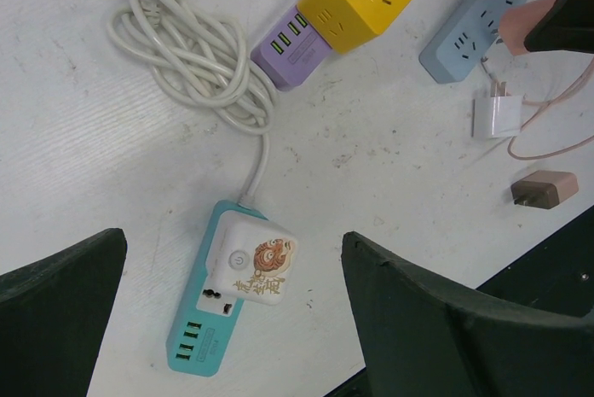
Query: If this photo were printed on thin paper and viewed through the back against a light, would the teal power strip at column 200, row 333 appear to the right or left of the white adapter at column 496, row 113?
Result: Right
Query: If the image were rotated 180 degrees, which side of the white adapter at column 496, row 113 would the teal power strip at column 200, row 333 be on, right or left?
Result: Right
